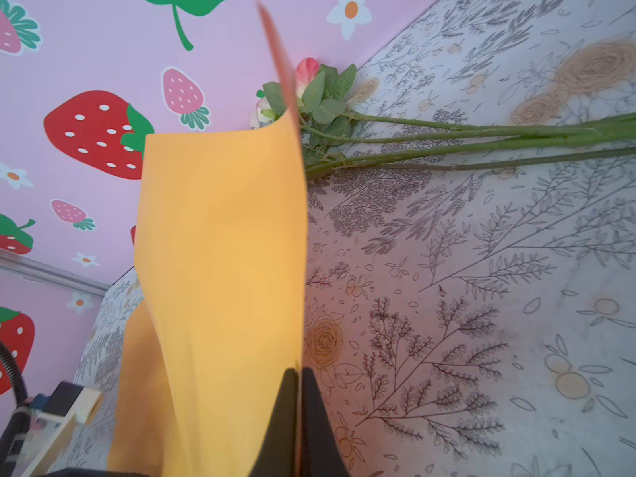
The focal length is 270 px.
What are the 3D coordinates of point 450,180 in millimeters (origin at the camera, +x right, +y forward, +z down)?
(112, 236, -47)

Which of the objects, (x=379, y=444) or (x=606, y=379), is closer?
(x=606, y=379)

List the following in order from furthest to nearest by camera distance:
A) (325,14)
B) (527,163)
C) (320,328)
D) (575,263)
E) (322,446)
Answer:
(325,14) > (320,328) > (527,163) > (575,263) > (322,446)

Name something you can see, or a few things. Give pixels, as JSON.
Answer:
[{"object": "raised orange paper sheet", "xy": [220, 256]}]

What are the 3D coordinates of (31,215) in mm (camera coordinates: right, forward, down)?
(-652, 563, -49)

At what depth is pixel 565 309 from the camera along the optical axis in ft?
0.526

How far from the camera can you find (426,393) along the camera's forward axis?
0.182 meters

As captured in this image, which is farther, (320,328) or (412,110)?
(412,110)

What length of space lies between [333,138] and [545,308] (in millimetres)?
251

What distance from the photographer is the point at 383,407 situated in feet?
0.636

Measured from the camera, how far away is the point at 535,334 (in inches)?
6.45

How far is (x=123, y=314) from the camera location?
585 millimetres

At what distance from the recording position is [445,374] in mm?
181

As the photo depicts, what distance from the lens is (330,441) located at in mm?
65

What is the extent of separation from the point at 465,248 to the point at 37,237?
0.896 m

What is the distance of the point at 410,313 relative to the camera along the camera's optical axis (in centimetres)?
20.9

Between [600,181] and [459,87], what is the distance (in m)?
0.147

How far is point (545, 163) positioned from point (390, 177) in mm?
117
